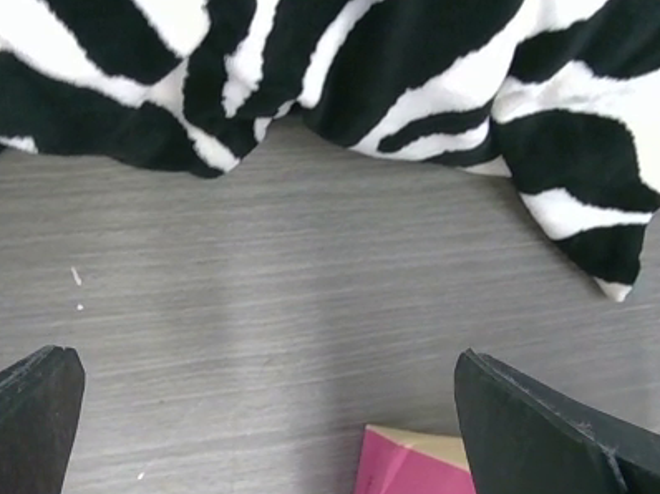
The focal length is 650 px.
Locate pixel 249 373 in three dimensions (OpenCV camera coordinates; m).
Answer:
(-0.048, 0.075, 0.380)

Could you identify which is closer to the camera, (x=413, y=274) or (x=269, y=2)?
(x=269, y=2)

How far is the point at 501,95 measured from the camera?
334mm

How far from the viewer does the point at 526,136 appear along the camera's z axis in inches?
14.86

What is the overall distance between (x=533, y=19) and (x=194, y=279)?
221 mm

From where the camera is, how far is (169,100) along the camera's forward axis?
0.324 meters

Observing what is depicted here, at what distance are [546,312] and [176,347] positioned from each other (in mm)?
241

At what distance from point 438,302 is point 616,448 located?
1.078 feet

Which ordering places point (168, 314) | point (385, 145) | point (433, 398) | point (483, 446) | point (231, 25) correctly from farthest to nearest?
point (433, 398), point (168, 314), point (385, 145), point (231, 25), point (483, 446)

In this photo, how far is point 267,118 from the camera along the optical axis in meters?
0.365

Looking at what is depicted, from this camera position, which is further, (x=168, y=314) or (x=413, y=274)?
(x=413, y=274)

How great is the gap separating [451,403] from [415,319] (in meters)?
0.058

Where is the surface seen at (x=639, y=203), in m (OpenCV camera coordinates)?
(0.193, -0.027, 0.422)

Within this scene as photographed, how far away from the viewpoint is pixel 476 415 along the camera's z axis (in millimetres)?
136

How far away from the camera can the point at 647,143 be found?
0.392 metres

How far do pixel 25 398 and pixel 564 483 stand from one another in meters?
0.090

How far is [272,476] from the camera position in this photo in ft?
1.235

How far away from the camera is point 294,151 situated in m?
0.402

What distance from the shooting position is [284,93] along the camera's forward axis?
299mm

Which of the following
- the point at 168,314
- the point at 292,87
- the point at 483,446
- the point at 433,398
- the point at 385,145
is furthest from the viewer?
the point at 433,398

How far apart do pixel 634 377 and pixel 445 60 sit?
0.898ft

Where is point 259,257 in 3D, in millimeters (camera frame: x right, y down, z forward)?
(-43, 7, 389)

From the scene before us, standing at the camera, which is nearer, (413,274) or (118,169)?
(118,169)
